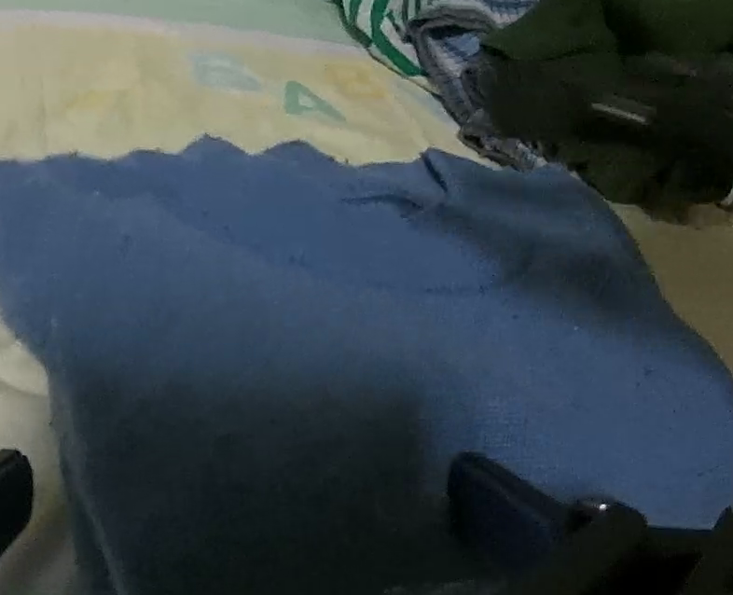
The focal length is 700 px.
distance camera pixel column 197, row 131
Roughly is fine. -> 320 mm.
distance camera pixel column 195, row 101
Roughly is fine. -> 337 mm.
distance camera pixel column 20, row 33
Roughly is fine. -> 321 mm.
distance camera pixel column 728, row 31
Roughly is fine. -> 355 mm.
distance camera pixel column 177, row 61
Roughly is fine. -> 356 mm.
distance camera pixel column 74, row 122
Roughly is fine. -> 289 mm.
